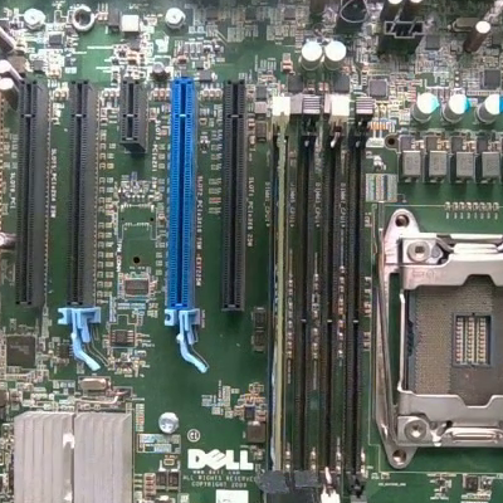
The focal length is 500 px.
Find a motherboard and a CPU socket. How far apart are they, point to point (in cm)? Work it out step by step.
Motherboard: at (238, 237), depth ~ 19.7 cm
CPU socket: at (470, 315), depth ~ 19.6 cm
Offset across the image ~ 9.7 cm
Depth offset = 19.7 - 19.6 = 0.1 cm
Straight-line distance = sqrt(offset across the image**2 + depth offset**2) = sqrt(9.7**2 + 0.1**2) = 9.7 cm
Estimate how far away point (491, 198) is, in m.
0.199
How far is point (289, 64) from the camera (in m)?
0.200
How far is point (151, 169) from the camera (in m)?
0.202
